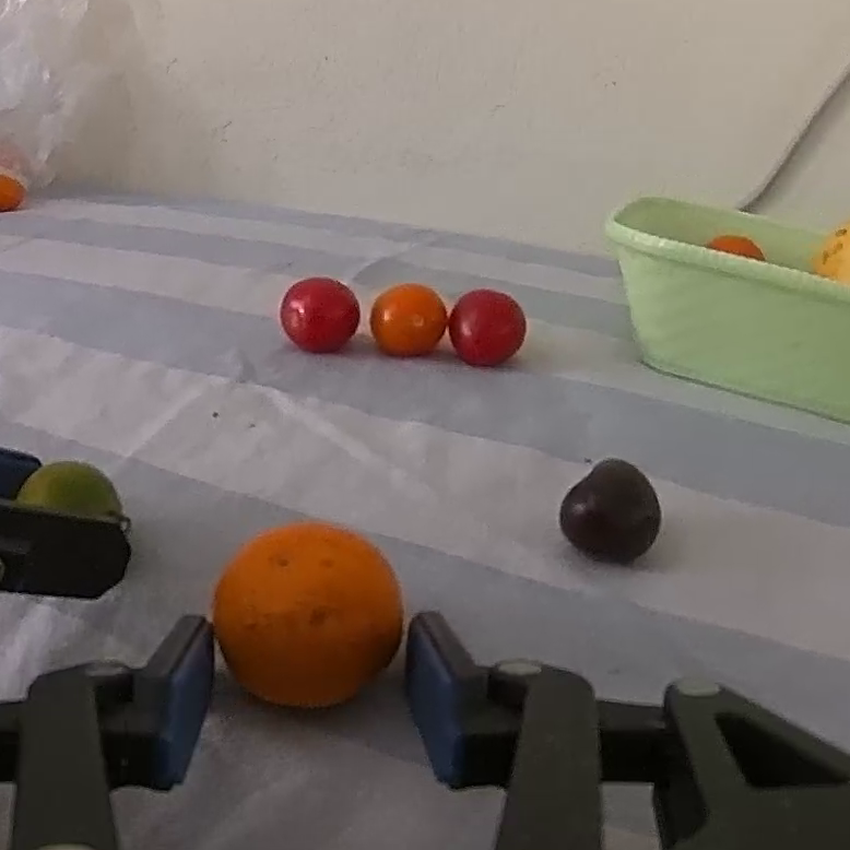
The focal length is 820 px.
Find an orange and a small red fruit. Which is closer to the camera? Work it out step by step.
Orange: at (308, 606), depth ≈ 13.0 cm
Small red fruit: at (320, 310), depth ≈ 29.7 cm
Compare the depths: 13.0 < 29.7
Closer to the camera: orange
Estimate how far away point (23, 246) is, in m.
0.452
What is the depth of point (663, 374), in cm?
29.7
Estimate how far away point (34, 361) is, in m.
0.300
